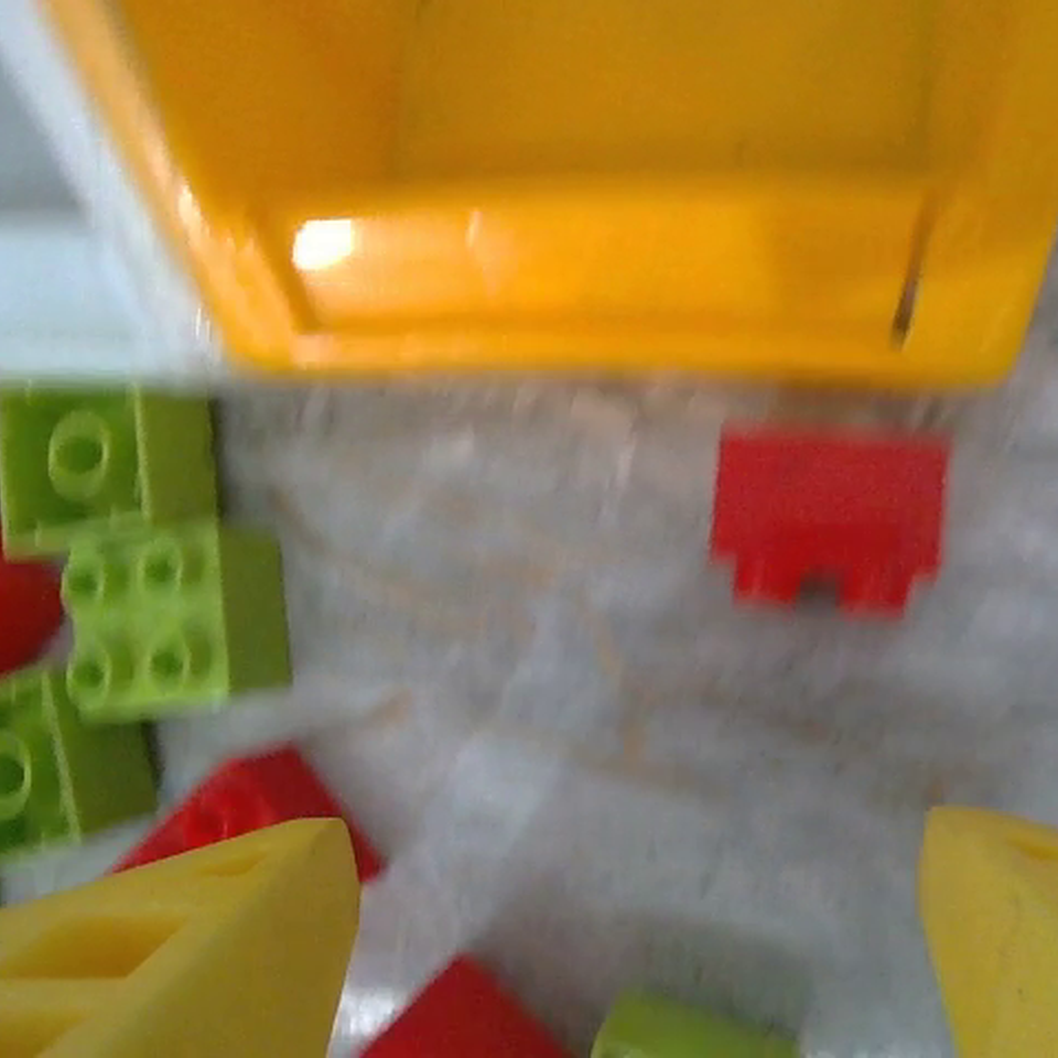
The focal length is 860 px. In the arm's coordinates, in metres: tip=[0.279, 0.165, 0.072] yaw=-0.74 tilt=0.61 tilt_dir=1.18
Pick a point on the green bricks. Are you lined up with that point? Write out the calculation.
Green bricks: at (142, 598)
Spot straight below the gripper: (712, 774)
Offset right in the image ~ -0.098 m
Offset up in the image ~ 0.033 m
Image right, in the arm's axes = (cos(yaw), sin(yaw)) = (cos(-0.74), sin(-0.74)) = (0.738, -0.674)
Image up, in the arm's axes = (-sin(yaw), cos(yaw)) = (0.674, 0.738)
Move = offset right * image right + offset up * image up = -0.098 * (0.738, -0.674) + 0.033 * (0.674, 0.738) = (-0.050, 0.090) m
New position = tip + move = (0.279, 0.165) + (-0.050, 0.090) = (0.229, 0.255) m
Length of the move = sqrt((-0.050)**2 + 0.090**2) = 0.103 m
Lined up (within 0.02 m)? 0.103 >= 0.02, so no
